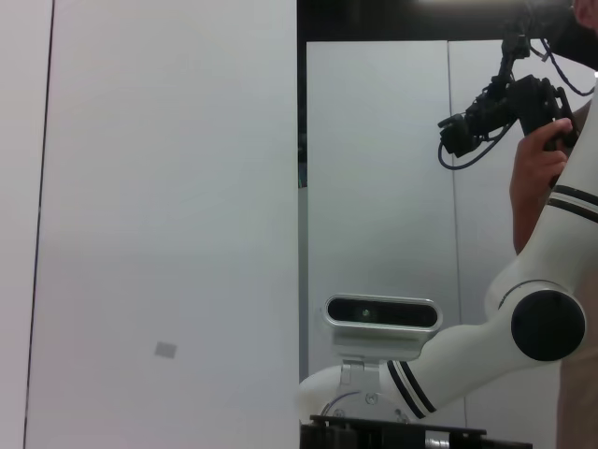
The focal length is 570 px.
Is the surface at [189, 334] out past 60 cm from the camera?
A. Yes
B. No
A.

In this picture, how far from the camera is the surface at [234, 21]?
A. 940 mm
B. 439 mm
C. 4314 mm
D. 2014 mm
A.

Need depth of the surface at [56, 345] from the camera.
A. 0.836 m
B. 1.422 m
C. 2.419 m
A.

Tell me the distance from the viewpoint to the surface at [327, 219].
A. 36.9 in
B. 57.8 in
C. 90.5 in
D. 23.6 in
B.

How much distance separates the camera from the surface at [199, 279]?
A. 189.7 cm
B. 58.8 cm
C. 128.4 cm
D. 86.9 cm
D.

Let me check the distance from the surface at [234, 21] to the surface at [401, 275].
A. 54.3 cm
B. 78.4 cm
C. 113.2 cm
B.

